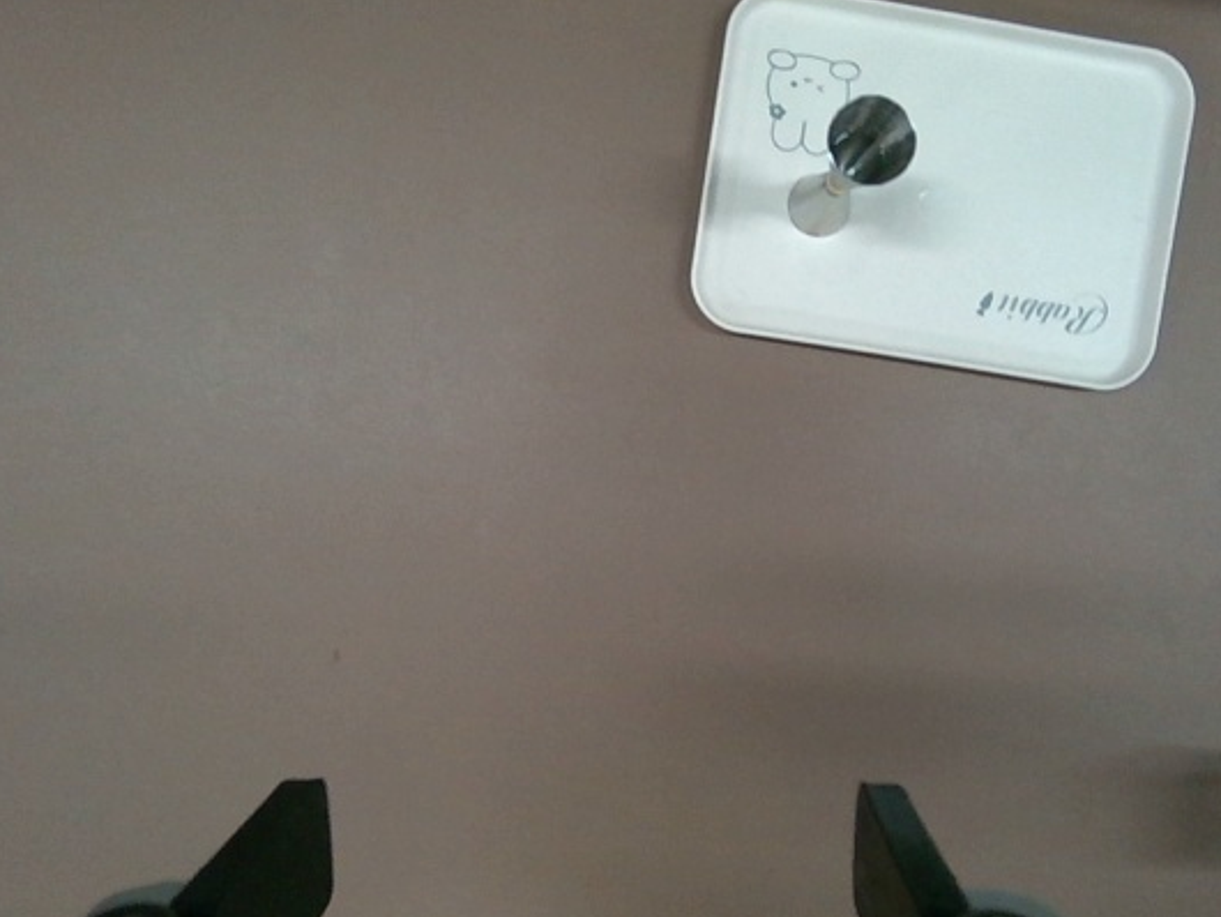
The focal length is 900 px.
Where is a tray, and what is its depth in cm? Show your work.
Location: (1010, 194)
Opposite edges: (708, 150), (1176, 225)
Size in the image = sqrt((1176 - 708)**2 + (225 - 150)**2) = 474 px
True size ~ 31.2 cm
Depth = focal length * true size / size in the image = 900 * 31.2 / 474 = 59.2 cm
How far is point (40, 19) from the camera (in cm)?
54.9
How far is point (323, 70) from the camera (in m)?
0.558
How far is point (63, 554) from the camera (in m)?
0.564
